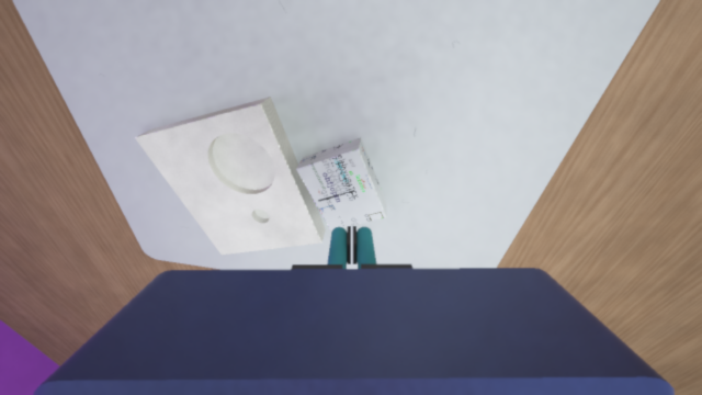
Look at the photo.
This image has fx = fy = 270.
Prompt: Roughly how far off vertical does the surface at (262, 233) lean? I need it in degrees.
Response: 90

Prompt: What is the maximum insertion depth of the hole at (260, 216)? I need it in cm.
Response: 0.7

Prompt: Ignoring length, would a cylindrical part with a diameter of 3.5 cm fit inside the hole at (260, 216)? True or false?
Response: false

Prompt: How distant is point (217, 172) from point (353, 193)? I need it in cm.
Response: 11.2

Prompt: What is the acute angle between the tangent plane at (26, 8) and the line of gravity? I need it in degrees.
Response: 90

